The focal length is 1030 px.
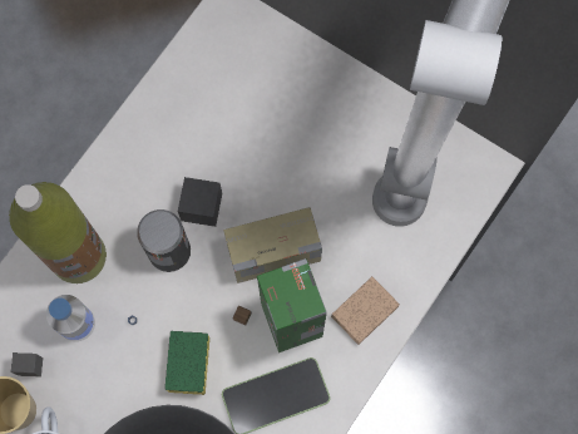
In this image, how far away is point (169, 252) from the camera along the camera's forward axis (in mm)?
1454

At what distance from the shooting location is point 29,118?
2.527 metres

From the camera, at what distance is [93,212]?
62.56 inches

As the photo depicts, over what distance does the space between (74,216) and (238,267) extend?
0.856 ft

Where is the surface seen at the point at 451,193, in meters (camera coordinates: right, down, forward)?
(0.252, -0.036, 1.594)

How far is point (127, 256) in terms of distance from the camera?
1569mm

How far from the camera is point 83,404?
4.947 feet

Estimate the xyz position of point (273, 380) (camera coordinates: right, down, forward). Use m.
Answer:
(-0.022, 0.241, 1.508)

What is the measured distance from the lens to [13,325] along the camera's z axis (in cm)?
154.1

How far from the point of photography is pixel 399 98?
5.375ft

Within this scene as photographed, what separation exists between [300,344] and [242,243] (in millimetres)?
174

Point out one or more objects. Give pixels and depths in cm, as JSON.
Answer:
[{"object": "phone", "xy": [275, 396], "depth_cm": 150.1}, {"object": "box", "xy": [272, 243], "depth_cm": 149.0}, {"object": "can", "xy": [164, 240], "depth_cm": 145.0}]

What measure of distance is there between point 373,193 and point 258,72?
0.899ft

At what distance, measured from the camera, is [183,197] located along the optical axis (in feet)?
5.044

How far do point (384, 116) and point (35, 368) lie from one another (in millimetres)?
660
